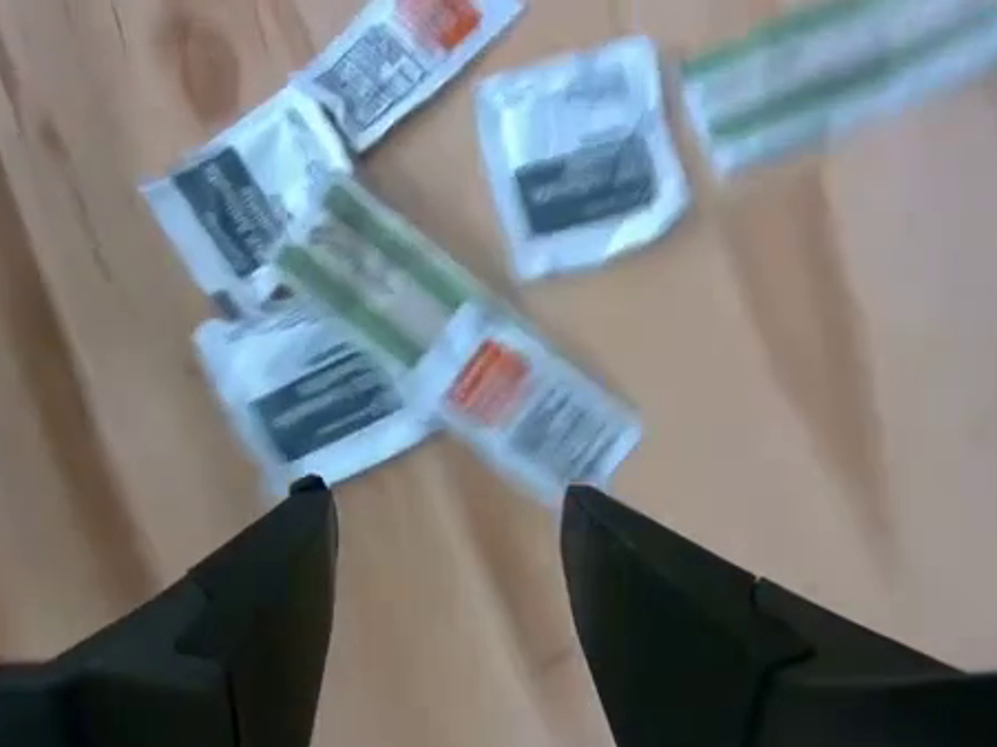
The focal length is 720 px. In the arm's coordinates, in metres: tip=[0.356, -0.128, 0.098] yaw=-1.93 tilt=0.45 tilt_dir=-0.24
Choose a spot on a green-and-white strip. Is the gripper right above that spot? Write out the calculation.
Green-and-white strip: pixel (858, 65)
Where the gripper would land: (455, 506)
Gap right in the picture: about 0.112 m
Gap up in the picture: about 0.120 m
Picture right, in the arm's axes = (cos(yaw), sin(yaw)) = (cos(-1.93), sin(-1.93)) = (-0.352, -0.936)
Picture up, in the arm's axes = (-sin(yaw), cos(yaw)) = (0.936, -0.352)
Move = gap right * picture right + gap up * picture up = 0.112 * (-0.352, -0.936) + 0.120 * (0.936, -0.352) = (0.073, -0.147) m
Goal = tip + move = (0.356, -0.128) + (0.073, -0.147) = (0.429, -0.275) m
Length of the move = sqrt(0.073^2 + (-0.147)^2) = 0.164 m
Lined up (within 0.02 m)? 0.164 >= 0.02, so no
